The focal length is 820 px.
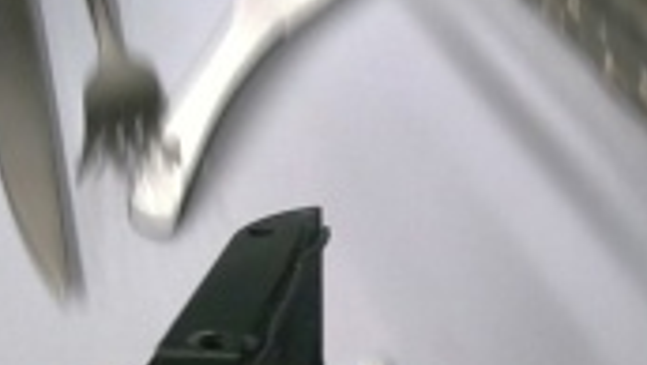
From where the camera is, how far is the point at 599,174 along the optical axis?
0.213 metres

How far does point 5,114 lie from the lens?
263 millimetres

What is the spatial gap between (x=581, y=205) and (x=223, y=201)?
0.098 m

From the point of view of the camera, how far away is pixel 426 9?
25.2 centimetres

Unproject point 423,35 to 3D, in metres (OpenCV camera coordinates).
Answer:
(0.031, -0.044, 0.247)

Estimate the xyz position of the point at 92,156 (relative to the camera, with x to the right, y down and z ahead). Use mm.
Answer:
(-67, -8, 251)

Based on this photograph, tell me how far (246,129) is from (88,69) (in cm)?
5.9

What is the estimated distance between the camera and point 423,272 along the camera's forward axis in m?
0.211

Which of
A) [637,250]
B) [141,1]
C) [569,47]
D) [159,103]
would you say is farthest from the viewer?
[141,1]

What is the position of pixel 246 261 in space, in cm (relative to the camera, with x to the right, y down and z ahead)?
(-0.8, 0.9, 9.1)

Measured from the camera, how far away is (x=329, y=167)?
0.232 metres

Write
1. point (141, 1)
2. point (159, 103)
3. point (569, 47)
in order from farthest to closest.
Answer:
point (141, 1) → point (159, 103) → point (569, 47)

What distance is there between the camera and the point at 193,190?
0.782ft

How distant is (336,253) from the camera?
21.9cm

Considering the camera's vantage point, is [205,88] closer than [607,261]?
No

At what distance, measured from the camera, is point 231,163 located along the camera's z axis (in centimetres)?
24.0

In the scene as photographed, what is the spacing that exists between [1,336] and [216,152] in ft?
0.248

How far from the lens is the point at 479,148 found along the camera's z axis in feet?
0.736

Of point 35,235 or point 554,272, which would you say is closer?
point 554,272

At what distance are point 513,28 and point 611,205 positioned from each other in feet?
0.212

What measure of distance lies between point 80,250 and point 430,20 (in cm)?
12.1

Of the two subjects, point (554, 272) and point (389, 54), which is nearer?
point (554, 272)

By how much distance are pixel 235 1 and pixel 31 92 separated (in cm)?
6.8
